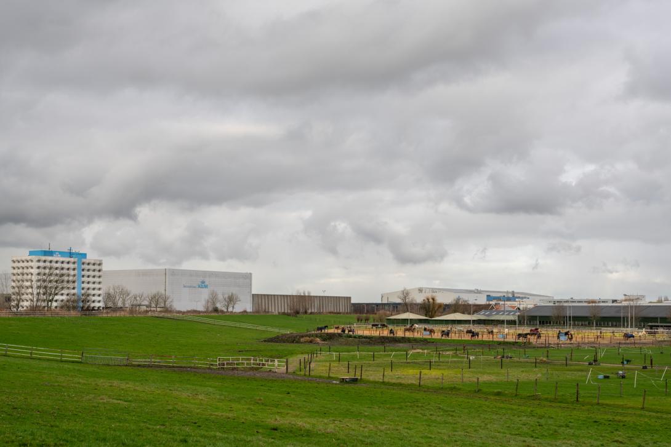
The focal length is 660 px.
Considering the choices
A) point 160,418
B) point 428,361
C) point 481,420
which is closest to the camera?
point 160,418

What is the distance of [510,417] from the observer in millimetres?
36750

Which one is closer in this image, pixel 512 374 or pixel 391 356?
pixel 512 374

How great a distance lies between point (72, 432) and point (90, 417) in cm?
350

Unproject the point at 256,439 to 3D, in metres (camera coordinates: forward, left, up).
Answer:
(27.22, 3.25, -8.87)

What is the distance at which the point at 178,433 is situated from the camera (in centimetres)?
2705

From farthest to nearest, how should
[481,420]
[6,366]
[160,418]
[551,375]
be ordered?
[551,375] → [6,366] → [481,420] → [160,418]

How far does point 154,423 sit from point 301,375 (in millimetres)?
30883

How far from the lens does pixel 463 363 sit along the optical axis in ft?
232

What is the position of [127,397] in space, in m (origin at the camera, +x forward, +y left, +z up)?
(36.09, 11.32, -9.49)

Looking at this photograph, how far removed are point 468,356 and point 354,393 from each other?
33.8 meters

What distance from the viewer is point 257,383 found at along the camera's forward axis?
50250 mm

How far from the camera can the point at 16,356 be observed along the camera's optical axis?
62812 millimetres

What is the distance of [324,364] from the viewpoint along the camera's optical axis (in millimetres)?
70062

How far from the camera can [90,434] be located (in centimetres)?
2517

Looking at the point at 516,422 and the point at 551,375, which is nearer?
the point at 516,422

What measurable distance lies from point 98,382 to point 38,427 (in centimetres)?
1750

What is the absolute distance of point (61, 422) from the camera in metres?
27.0

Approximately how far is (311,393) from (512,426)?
15.3 metres

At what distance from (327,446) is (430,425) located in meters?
8.30

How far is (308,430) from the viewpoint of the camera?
30078 millimetres

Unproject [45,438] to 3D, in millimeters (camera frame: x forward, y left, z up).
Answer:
(23906, 10448, -7772)

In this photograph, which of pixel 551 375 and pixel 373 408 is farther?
pixel 551 375
